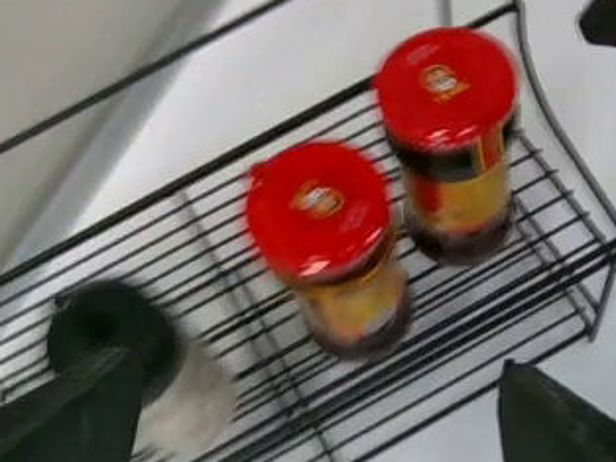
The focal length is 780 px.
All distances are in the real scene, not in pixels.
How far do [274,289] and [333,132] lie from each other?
0.156 metres

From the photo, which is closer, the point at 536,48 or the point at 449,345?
the point at 449,345

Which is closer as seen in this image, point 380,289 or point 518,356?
point 380,289

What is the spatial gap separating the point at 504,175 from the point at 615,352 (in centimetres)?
23.4

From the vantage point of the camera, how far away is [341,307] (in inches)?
14.46

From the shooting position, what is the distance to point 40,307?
2.178 feet

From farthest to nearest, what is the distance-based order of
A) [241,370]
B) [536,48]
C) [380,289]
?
[536,48] → [241,370] → [380,289]

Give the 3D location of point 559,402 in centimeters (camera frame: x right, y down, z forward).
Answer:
(3.8, 2.6, 11.3)

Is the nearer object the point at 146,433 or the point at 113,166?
the point at 146,433

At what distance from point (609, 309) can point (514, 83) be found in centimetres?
28.6

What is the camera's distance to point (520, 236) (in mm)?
604

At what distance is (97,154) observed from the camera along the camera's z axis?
731 mm

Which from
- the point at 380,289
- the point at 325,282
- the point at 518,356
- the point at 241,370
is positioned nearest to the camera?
the point at 325,282

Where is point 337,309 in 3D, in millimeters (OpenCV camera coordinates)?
(14, 38, 369)

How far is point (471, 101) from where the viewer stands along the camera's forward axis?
344 millimetres

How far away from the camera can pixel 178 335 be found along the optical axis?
36.7cm

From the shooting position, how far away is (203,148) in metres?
0.707

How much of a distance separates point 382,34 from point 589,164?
0.750 feet

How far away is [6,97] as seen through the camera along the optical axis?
652mm

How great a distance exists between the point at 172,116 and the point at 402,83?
0.412 meters

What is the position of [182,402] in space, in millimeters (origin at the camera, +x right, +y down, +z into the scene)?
(-62, 85, 380)

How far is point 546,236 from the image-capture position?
1.931 feet

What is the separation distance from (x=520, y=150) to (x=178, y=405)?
0.392 meters
